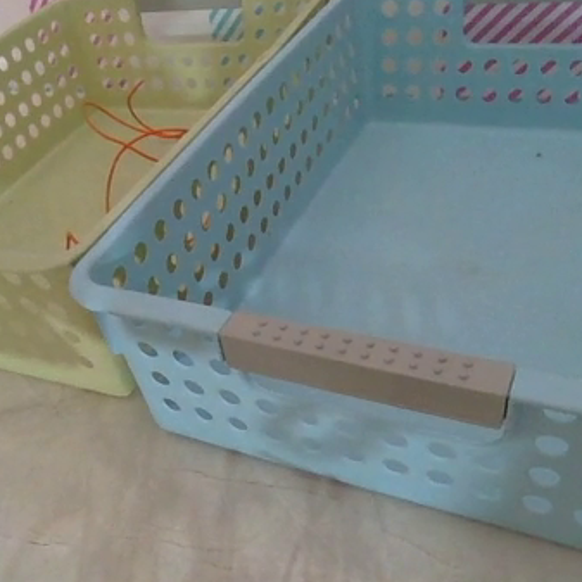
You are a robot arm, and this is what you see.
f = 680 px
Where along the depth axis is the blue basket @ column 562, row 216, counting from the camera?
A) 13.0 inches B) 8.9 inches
A
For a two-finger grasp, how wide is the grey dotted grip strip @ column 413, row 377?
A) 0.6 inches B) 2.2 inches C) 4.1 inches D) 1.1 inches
A
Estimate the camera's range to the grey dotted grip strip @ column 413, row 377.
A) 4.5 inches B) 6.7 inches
B
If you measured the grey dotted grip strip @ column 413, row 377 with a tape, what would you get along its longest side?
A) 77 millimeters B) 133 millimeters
A
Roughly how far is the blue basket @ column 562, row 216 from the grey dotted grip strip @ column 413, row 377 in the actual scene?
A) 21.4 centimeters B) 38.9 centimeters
A
